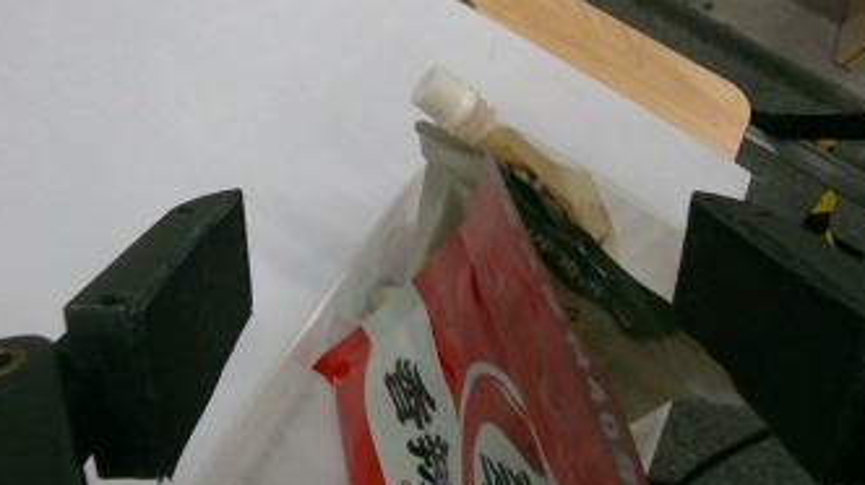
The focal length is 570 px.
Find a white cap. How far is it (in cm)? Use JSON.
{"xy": [444, 97], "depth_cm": 19.5}
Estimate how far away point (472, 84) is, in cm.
39.6
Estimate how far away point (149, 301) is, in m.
0.07
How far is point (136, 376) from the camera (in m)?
0.07
